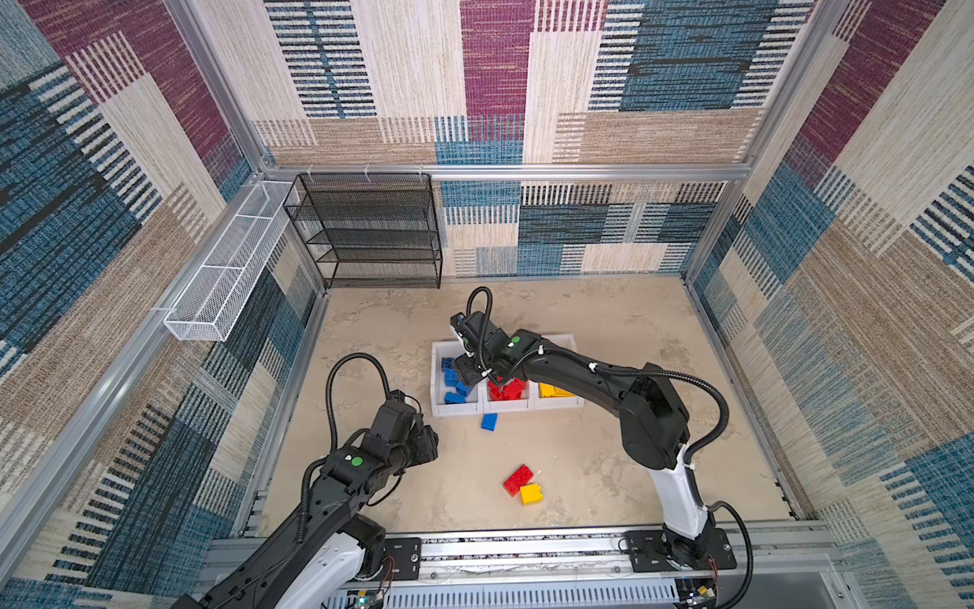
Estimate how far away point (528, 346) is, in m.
0.648
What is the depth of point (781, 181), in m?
0.868
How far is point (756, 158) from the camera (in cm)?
92.9
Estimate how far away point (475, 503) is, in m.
0.813
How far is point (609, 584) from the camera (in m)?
0.727
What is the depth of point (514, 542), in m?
0.781
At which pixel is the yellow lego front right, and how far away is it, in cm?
(531, 493), 80.6 cm
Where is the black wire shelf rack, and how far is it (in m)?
(362, 230), 1.114 m
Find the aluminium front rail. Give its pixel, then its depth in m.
(799, 557), 0.755 m
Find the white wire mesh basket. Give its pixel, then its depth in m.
(209, 307), 0.928 m
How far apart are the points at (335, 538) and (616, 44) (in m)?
1.041
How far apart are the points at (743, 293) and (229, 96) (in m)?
1.292
